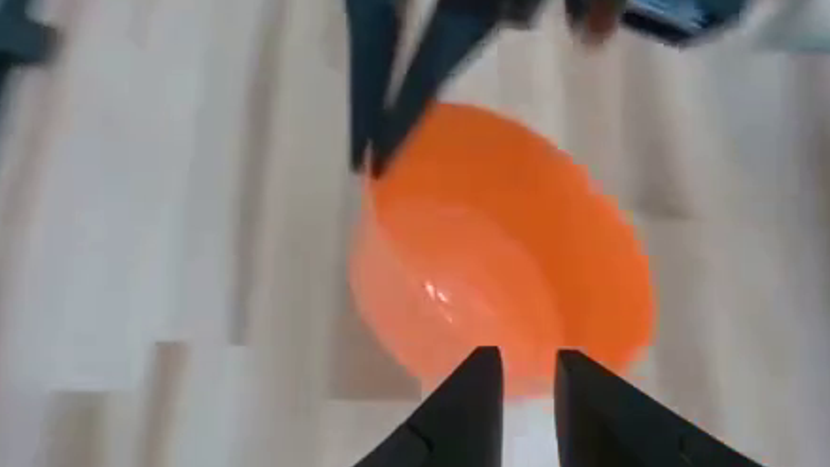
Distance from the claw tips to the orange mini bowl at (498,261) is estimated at 12.2 cm.
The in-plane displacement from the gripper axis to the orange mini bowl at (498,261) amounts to 0.1 cm left and 2.2 cm down.
